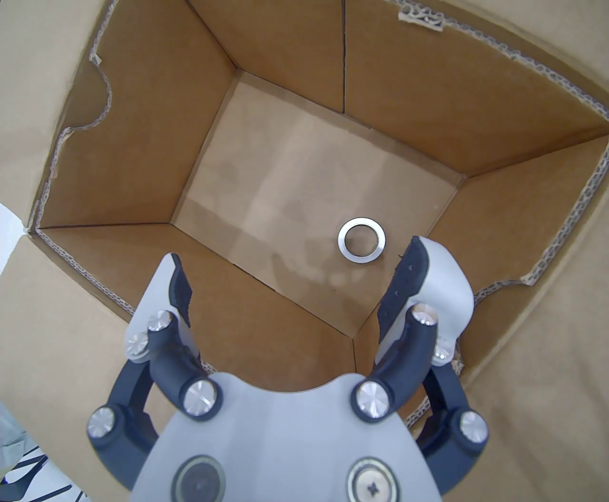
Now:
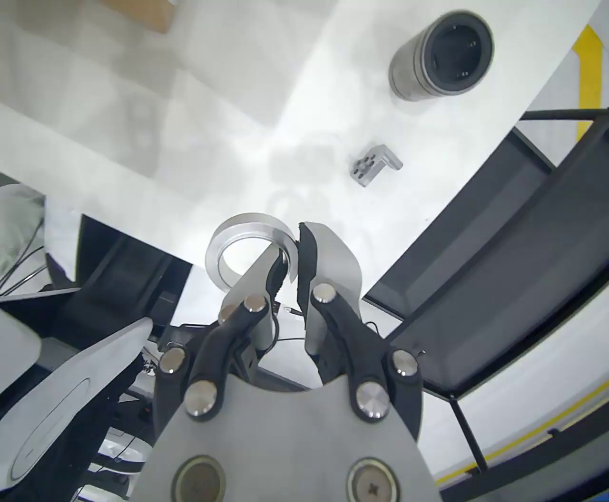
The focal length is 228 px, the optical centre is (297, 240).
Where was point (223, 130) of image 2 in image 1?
hidden
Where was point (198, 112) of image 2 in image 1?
hidden
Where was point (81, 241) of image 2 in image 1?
hidden
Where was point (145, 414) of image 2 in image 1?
out of view
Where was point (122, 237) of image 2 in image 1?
hidden
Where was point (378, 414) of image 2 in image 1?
on the gripper
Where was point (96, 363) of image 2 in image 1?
out of view
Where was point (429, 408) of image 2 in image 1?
out of view
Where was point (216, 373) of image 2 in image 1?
on the gripper
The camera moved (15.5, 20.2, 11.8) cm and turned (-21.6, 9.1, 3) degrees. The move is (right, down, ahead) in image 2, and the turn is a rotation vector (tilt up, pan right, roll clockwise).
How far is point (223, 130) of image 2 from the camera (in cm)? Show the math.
Same point in image 1: hidden, so can't triangulate
Depth ≈ 23.4 cm
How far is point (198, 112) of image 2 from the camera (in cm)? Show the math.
Same point in image 1: hidden, so can't triangulate
Depth ≈ 22.7 cm
